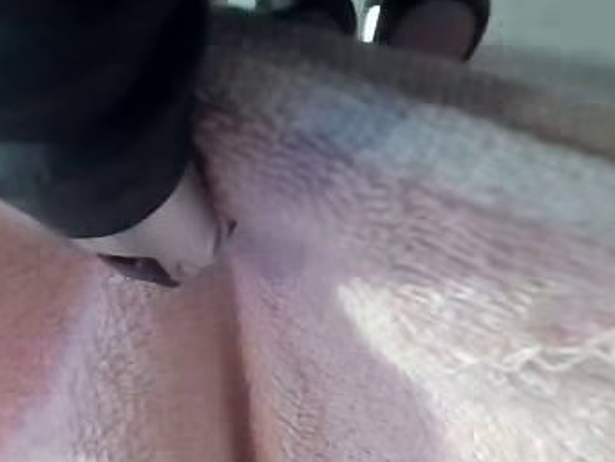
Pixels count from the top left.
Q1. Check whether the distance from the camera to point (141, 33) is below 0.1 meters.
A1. Yes

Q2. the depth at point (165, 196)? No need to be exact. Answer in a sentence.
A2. I'd estimate 0.08 meters.

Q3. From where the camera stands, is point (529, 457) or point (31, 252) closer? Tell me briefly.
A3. Point (31, 252), it seems.

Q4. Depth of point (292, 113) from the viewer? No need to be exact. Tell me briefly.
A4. Around 0.10 meters.

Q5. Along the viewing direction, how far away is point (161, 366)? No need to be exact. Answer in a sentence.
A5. I'd say 0.09 meters.

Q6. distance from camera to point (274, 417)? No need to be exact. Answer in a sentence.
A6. Point (274, 417) sits about 0.10 meters away.

